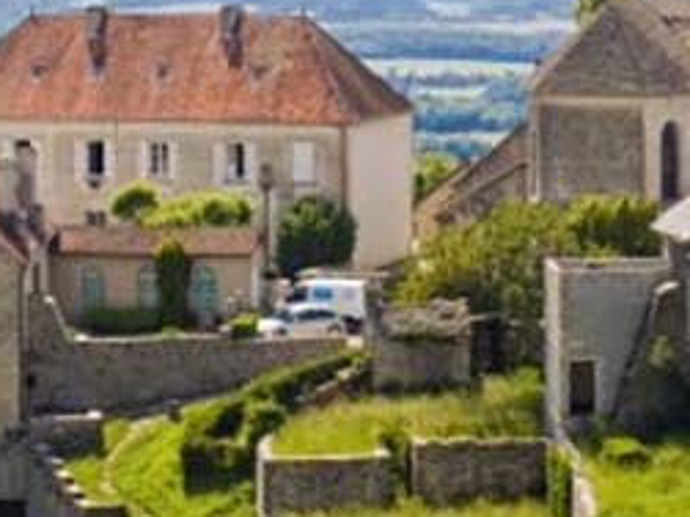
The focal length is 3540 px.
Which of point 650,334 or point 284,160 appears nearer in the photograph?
point 650,334

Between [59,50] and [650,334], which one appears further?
[59,50]

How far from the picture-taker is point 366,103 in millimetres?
67775

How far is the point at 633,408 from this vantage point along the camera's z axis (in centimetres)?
4838

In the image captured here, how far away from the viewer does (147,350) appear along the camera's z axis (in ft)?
178

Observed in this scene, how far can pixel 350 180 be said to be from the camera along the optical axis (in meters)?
66.4

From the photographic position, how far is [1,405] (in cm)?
5233

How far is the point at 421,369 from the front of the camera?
52.2 m

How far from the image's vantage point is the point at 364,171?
66.8 meters

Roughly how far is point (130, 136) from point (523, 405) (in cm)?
1912

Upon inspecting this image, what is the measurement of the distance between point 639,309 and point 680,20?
22559mm

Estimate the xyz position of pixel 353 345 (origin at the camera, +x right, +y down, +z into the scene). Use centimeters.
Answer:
(12, 132, 5415)

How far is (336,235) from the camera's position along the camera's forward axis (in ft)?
209

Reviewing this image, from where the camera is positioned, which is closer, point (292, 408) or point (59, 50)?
point (292, 408)

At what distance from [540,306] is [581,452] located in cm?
519

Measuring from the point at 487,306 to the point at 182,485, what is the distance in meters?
6.16

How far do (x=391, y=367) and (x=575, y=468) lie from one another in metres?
6.45

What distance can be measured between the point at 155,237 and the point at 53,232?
2066mm

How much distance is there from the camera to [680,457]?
46.5 m

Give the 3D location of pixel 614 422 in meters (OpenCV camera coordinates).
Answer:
(3.65, 2.22, 48.28)

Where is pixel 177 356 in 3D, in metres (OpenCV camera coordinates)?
(-2.58, 1.50, 54.36)
